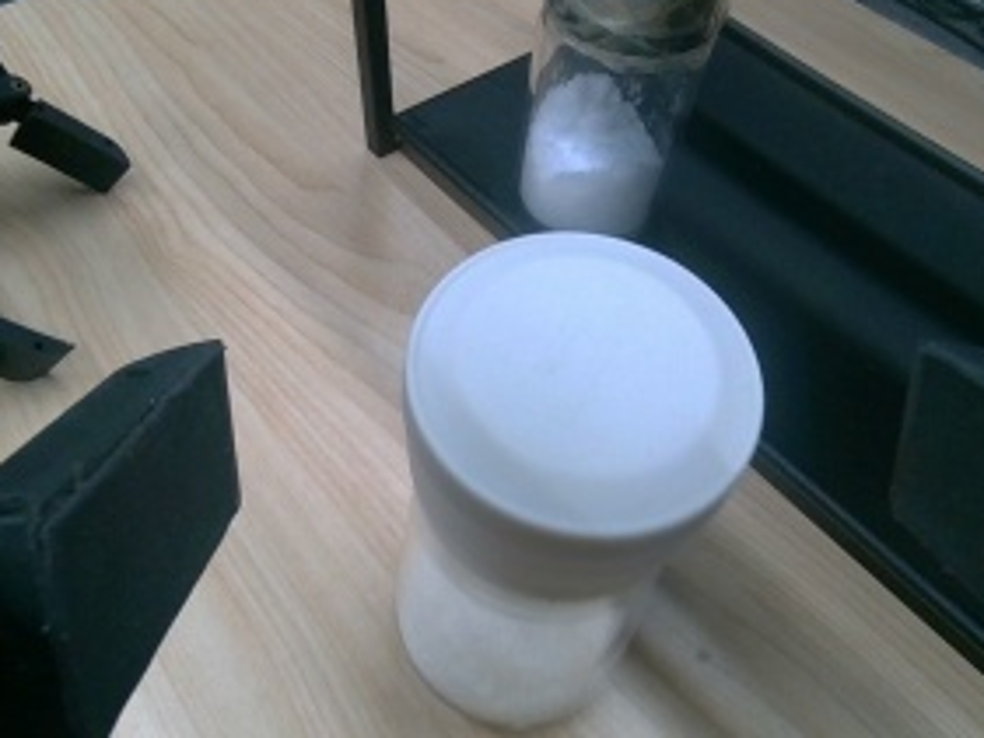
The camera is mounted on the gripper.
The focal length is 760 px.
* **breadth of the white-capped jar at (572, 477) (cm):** 5.7
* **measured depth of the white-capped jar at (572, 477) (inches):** 5.2
